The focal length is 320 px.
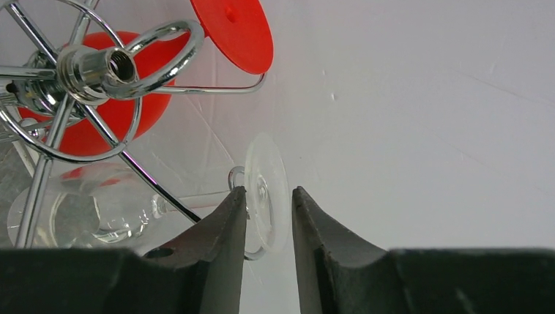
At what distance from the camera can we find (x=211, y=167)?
34.0cm

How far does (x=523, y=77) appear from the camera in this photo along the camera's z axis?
0.729 ft

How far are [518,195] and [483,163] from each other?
0.123ft

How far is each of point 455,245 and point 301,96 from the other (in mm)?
191

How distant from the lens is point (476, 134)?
0.804ft

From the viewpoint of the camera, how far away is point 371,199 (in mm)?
294

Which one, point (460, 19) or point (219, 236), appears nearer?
point (219, 236)

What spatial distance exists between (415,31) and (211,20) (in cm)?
15.7

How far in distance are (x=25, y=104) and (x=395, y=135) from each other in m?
0.244

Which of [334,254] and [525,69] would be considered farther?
[525,69]

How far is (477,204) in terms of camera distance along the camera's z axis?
26.4 cm

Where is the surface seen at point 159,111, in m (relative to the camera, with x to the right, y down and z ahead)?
(-0.087, -0.033, 0.231)

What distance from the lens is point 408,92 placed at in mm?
250

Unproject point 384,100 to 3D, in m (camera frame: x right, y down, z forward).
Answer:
(0.087, -0.046, 0.258)

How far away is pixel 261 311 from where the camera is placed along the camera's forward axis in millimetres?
405

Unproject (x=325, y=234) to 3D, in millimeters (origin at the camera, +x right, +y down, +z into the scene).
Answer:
(13, 22, 88)

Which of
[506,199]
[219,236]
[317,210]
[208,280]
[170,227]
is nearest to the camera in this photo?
[208,280]

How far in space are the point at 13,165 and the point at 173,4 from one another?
0.880 feet

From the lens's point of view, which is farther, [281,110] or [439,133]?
[281,110]

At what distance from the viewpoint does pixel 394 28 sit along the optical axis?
0.777 ft

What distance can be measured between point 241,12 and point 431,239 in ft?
0.818

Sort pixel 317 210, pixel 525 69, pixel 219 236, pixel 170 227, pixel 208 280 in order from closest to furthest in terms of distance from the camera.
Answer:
pixel 208 280, pixel 219 236, pixel 317 210, pixel 525 69, pixel 170 227

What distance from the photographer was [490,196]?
258mm
